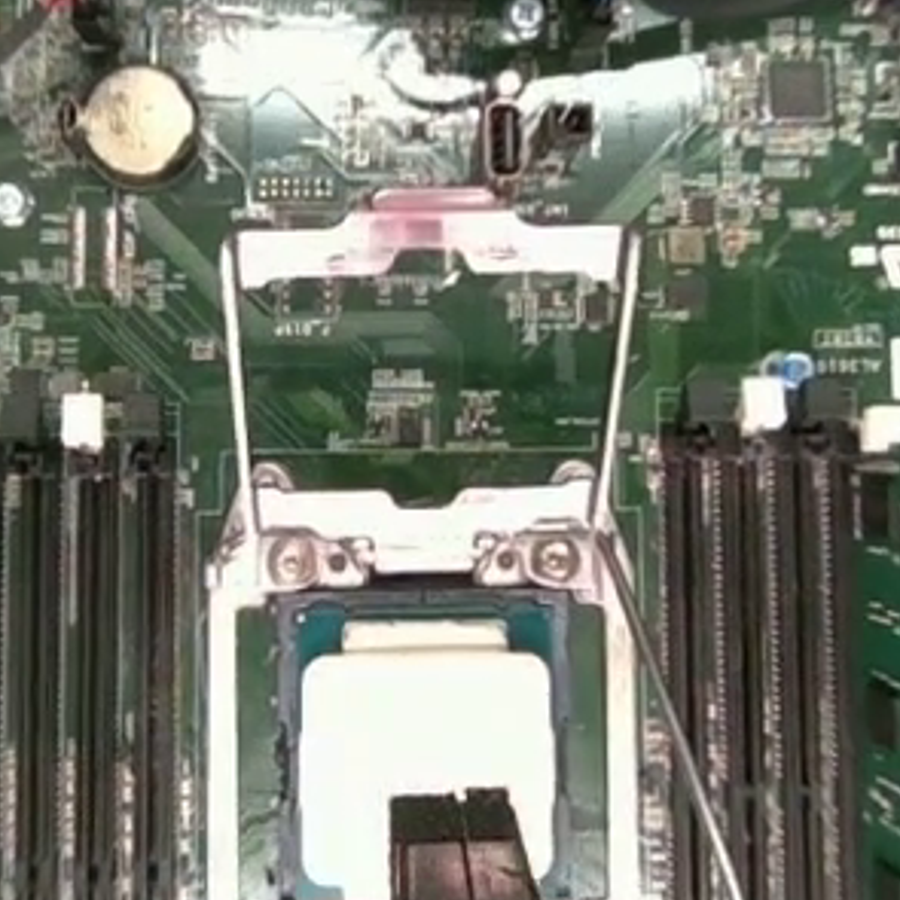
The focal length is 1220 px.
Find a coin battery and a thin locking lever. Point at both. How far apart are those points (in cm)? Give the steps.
Coin battery: at (138, 126), depth ≈ 21.7 cm
Thin locking lever: at (684, 739), depth ≈ 21.4 cm
Offset in the image plane ≈ 14.6 cm
Depth offset = 21.7 − 21.4 = 0.3 cm
Distance = √(offset in the image plane² + depth offset²) = √(14.6² + 0.3²) = 14.6 cm
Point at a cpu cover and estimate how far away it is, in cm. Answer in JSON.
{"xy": [422, 245], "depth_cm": 22.2}
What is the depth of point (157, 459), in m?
0.210
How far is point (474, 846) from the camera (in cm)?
13.8
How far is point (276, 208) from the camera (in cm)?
22.2
